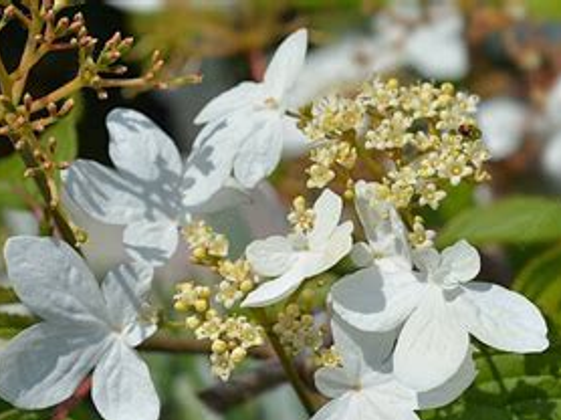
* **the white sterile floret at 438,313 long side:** 3.6 cm
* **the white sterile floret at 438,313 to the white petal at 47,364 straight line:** 6.9 cm
